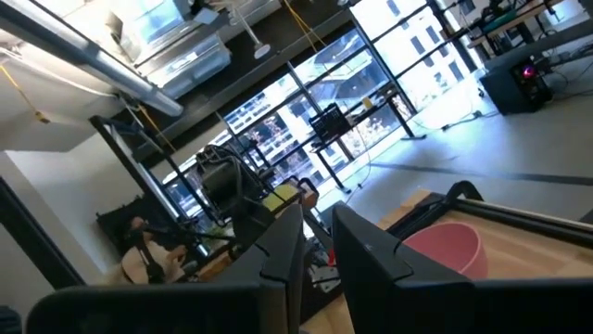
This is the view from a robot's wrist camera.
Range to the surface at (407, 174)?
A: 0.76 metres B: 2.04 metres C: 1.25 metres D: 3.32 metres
D
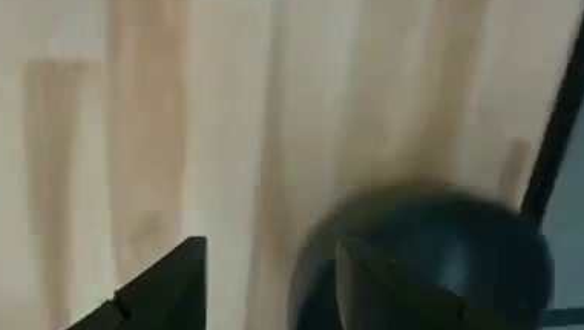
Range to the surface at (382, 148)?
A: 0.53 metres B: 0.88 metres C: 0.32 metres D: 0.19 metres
C
